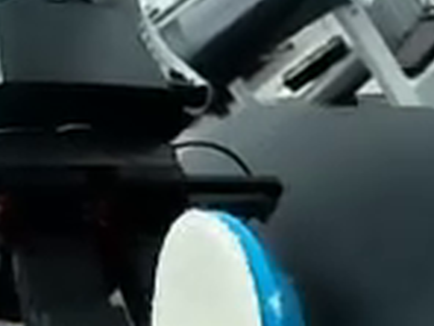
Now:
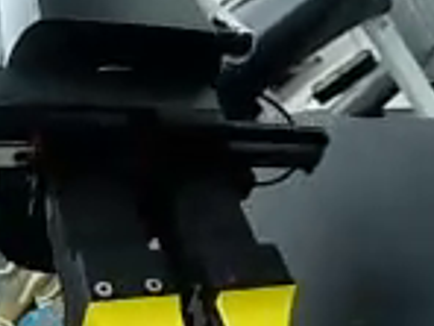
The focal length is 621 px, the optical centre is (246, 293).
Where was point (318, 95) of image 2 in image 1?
[289, 82]
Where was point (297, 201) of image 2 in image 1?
hidden
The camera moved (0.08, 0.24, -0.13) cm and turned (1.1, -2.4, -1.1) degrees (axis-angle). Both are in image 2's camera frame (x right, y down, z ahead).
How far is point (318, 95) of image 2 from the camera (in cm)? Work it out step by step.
Match in image 1: (289, 82)
Lens distortion: too large to triangulate
Depth by eye ≈ 213.2 cm
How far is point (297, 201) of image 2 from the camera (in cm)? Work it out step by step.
Match in image 1: hidden, so can't triangulate
Depth by eye ≈ 40.4 cm
